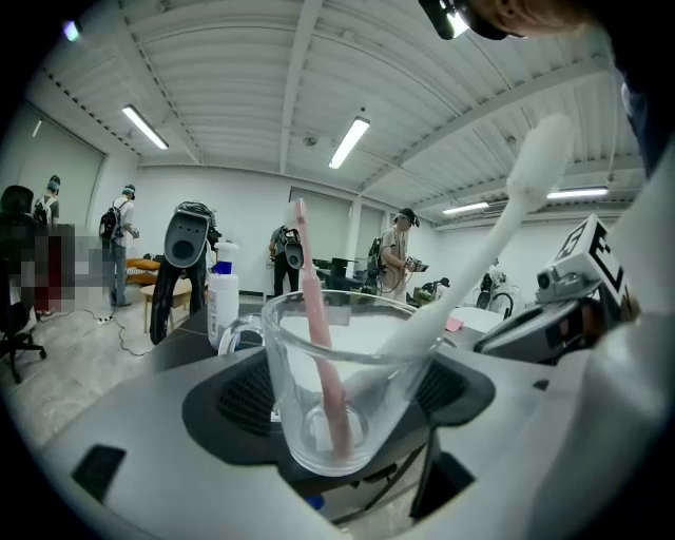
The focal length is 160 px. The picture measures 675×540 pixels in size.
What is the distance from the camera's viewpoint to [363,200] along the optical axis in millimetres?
4059

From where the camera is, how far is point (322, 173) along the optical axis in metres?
3.303

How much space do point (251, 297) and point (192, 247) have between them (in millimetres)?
2335

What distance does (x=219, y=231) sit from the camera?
2.791m

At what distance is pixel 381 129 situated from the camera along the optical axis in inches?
71.70

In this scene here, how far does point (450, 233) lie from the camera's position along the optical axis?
4.439 m

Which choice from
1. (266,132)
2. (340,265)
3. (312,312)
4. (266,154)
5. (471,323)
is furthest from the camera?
(266,154)

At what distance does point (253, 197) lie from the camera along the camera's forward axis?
3056mm

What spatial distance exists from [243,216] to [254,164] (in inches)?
46.59

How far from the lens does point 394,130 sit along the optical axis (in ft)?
5.866

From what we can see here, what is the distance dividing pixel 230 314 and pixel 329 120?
265.9 cm

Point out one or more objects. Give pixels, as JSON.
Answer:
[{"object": "white toothbrush", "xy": [496, 243]}]

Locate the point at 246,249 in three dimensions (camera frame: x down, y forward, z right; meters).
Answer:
(-0.409, 3.064, -1.988)

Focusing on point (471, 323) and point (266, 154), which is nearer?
point (471, 323)

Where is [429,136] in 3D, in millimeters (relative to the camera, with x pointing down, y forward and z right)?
(-1895, 1708, 1275)

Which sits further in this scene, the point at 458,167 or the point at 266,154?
the point at 266,154

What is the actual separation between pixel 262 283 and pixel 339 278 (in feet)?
10.675

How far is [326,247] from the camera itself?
12.801 feet
